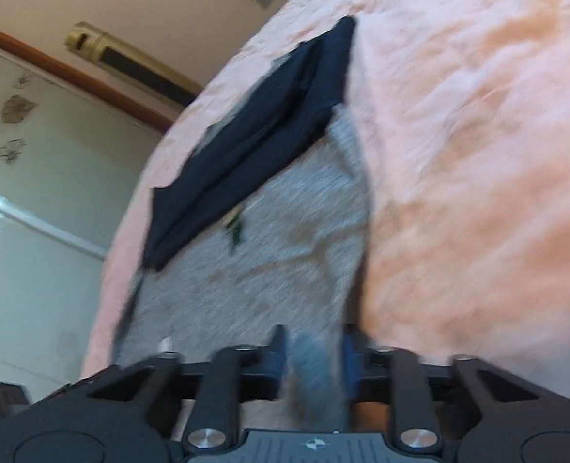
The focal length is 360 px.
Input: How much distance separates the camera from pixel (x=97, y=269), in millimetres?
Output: 1070 millimetres
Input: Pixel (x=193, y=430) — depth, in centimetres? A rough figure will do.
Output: 6 centimetres
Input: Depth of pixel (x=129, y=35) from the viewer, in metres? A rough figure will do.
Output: 1.25 metres
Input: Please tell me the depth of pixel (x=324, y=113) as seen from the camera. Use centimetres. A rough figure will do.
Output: 23 centimetres
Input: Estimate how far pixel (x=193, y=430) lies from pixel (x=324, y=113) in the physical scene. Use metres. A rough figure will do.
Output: 0.21 metres
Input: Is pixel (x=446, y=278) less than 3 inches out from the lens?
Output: No
